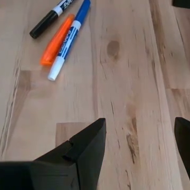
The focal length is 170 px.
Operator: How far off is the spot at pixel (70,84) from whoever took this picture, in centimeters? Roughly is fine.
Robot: About 21 cm.
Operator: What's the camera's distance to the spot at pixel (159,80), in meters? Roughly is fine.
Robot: About 0.22 m.
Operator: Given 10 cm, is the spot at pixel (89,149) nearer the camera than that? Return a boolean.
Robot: true
